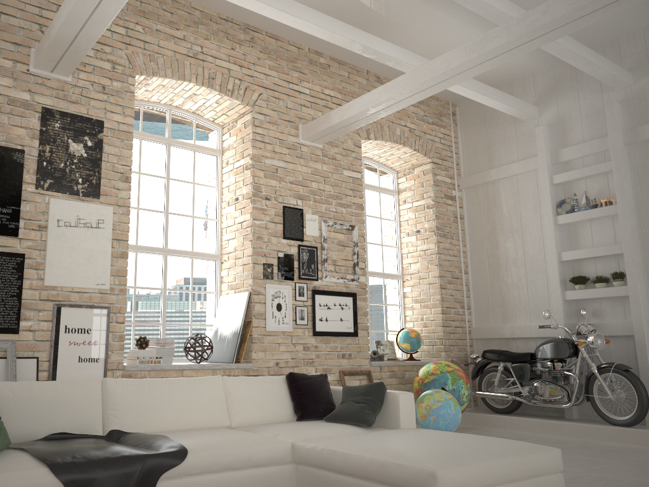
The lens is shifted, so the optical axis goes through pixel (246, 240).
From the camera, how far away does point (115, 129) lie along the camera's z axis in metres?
5.52

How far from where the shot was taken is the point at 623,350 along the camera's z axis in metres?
6.56

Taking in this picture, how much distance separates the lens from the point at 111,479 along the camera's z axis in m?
2.85

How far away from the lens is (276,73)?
6.82m

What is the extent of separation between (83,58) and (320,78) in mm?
3330

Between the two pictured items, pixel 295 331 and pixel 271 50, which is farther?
pixel 271 50

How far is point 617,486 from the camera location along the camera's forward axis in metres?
4.13

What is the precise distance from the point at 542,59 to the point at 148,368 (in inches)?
253

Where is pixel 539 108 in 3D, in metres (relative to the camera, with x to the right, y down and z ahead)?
(4.01, -1.80, 7.73)

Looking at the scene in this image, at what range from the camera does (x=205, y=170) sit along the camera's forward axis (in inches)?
270

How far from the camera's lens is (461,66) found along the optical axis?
5.09 m

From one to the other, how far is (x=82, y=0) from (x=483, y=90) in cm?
506

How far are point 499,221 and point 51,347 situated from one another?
6281mm

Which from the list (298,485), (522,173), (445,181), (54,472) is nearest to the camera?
(54,472)

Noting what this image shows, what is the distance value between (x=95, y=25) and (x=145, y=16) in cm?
159

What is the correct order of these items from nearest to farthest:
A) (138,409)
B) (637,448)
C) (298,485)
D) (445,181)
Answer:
(298,485), (138,409), (637,448), (445,181)

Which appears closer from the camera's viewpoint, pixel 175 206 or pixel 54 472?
pixel 54 472

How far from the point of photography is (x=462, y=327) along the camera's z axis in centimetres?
806

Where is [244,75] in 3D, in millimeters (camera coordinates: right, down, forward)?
(-27, -1917, 6549)

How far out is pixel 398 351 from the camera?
8.25 meters

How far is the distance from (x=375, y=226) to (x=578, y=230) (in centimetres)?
261

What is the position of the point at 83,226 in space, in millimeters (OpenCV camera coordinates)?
(-1483, -127, 5152)
